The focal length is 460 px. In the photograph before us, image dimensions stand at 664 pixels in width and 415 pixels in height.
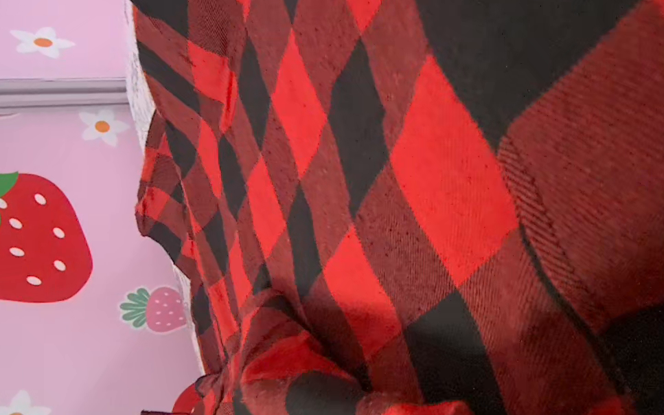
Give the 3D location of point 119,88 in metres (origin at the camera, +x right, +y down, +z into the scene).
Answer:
(-0.309, -0.167, 0.842)

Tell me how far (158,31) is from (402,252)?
8.34 inches

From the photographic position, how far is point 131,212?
0.824 metres

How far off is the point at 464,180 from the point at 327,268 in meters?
0.097

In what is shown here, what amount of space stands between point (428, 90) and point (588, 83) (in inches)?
1.82

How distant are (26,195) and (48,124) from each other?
107 mm

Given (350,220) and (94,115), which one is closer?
(350,220)

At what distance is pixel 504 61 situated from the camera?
7.9cm

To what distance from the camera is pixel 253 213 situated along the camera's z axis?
285 mm

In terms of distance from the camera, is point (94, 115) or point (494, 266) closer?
point (494, 266)

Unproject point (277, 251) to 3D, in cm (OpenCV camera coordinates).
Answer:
(-2.5, 2.2, 25.4)

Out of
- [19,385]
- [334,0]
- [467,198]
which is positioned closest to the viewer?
[467,198]

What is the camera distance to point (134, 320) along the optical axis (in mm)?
779

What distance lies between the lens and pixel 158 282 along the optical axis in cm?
80.3

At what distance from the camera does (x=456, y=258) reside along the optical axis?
11.1 cm

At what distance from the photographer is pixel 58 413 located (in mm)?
718

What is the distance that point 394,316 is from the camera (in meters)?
0.148

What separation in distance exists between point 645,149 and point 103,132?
34.76 inches

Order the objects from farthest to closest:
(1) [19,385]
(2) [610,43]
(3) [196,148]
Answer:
(1) [19,385] > (3) [196,148] > (2) [610,43]

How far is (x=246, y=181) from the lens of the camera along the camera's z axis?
286 millimetres

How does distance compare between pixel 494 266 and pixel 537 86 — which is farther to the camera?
pixel 494 266

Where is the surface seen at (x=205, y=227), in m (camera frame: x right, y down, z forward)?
(-0.091, 0.016, 0.396)

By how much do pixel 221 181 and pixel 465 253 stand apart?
251 millimetres
